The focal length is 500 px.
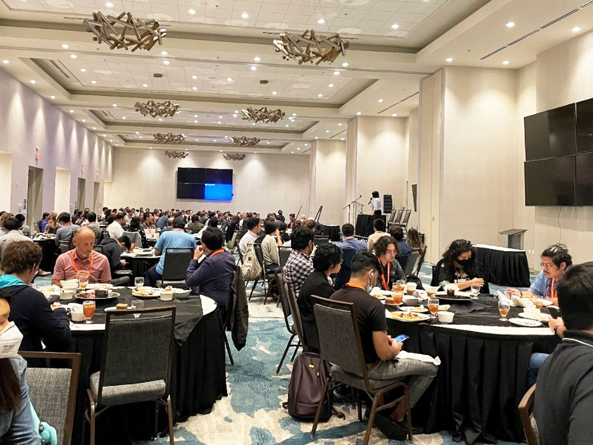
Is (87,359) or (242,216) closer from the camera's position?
(87,359)

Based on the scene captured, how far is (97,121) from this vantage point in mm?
21185

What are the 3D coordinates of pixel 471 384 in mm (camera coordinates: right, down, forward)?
(1149, 1068, 3348)

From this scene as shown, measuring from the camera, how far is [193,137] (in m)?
25.3

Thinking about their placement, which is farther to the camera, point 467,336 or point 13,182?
point 13,182

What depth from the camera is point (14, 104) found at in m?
14.0

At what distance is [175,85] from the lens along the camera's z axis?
52.6ft

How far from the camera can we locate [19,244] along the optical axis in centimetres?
284

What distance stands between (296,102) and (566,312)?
1769cm

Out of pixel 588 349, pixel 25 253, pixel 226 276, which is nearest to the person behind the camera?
pixel 588 349

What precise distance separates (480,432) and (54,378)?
2639mm

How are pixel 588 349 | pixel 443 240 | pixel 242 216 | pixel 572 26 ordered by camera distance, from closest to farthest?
pixel 588 349, pixel 572 26, pixel 443 240, pixel 242 216

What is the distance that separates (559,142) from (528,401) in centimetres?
1050

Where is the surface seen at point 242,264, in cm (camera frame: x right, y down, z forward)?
(-84, 66, 771)

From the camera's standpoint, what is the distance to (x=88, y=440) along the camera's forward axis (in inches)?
121

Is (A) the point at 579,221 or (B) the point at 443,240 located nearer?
(A) the point at 579,221

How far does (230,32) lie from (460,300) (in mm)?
9249

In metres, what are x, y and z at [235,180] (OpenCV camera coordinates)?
(-3.81, -2.66, 31.11)

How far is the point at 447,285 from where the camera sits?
180 inches

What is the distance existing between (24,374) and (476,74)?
44.2 feet

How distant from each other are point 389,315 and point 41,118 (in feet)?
53.3

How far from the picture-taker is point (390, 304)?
4.15m

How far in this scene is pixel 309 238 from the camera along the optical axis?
531 centimetres
